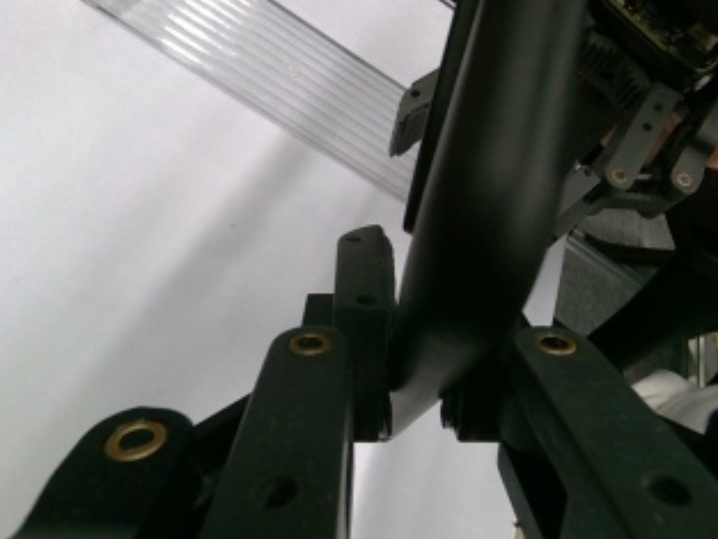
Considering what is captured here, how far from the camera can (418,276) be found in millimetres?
65

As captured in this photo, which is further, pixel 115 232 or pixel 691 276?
pixel 691 276

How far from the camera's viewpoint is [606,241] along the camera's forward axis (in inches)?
53.01

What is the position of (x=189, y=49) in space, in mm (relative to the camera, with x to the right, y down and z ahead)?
(-103, -134, 305)

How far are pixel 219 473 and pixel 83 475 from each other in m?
0.019

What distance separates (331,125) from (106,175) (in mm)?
137

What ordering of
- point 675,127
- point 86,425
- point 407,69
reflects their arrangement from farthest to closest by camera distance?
point 407,69
point 86,425
point 675,127

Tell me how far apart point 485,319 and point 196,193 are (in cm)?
23.1

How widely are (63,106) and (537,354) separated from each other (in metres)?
0.275

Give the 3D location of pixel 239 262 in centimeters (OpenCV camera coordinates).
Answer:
(-6.1, -0.3, 25.8)

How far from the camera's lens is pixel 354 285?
9.8 centimetres

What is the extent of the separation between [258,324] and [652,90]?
19.3cm

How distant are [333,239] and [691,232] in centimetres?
30.5

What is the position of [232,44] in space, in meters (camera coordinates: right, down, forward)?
(-0.081, -0.144, 0.320)

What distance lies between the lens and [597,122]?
0.190 metres

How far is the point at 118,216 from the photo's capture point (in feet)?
0.803

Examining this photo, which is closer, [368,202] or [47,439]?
[47,439]

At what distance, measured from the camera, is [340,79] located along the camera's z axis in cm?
34.4

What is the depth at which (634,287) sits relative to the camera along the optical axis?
1341mm

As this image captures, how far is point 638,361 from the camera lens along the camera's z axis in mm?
538

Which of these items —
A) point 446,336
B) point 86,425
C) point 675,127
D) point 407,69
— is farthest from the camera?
point 407,69

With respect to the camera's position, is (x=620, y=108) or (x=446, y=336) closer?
(x=446, y=336)

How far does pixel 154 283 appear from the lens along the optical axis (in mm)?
238
